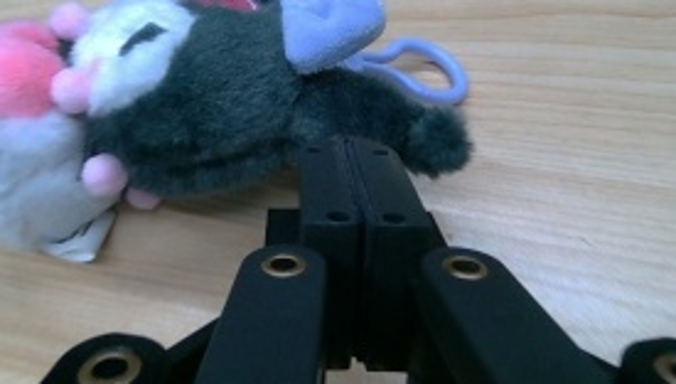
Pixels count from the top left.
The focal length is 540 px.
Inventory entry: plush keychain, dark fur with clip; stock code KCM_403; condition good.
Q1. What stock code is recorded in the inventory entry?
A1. KCM_403

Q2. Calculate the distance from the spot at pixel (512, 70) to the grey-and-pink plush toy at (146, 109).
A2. 11.5 cm.

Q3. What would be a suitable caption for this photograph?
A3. Black gripper beside soft plush toys

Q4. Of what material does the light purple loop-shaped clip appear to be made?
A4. The clip appears to be made of plastic.

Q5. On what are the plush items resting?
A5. On a wooden-looking surface

